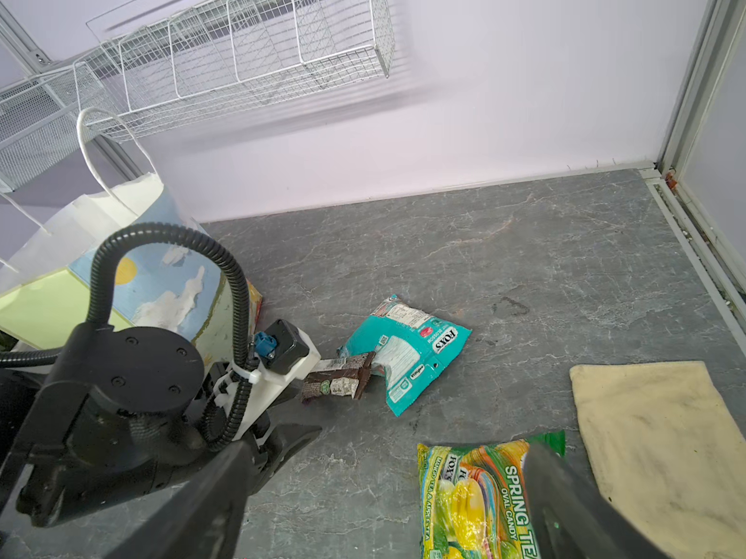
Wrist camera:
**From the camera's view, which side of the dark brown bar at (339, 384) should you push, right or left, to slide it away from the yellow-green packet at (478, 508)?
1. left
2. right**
2

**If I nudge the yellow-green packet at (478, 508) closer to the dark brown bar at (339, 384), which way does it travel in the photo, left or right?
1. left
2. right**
1

